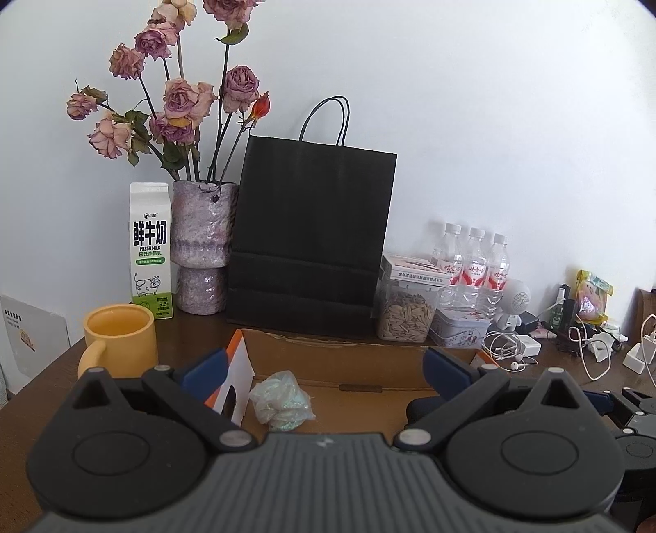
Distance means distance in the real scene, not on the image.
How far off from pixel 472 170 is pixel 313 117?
1.146 feet

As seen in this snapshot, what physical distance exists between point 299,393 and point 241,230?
30.5cm

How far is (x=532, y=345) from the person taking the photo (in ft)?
1.69

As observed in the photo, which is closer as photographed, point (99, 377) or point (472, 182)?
point (99, 377)

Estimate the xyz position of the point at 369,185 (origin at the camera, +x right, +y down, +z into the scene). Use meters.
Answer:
(0.070, -0.142, 0.476)

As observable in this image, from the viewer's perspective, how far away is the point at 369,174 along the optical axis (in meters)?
0.47

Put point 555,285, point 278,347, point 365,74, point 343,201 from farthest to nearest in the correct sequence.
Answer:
point 555,285
point 365,74
point 343,201
point 278,347

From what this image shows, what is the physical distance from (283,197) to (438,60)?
1.513 ft

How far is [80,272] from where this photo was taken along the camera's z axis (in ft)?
1.98

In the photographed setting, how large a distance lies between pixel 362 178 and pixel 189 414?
0.46m

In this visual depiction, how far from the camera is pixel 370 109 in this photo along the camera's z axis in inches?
21.40

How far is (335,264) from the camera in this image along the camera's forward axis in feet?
1.66

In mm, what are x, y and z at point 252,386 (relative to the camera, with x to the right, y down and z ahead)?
(-91, 138, 354)

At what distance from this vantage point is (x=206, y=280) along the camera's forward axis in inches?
20.33

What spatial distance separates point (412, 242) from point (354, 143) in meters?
0.23

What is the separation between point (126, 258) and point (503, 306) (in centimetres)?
86.8

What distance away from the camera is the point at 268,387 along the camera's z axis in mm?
284

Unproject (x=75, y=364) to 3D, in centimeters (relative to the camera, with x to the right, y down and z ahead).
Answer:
(-34.0, 12.2, 29.8)

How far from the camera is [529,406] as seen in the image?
64mm

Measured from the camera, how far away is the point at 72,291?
61.5 cm

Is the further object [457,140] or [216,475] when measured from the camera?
[457,140]

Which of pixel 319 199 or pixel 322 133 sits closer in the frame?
pixel 319 199

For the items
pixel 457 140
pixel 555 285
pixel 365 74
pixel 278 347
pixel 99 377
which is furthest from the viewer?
pixel 555 285
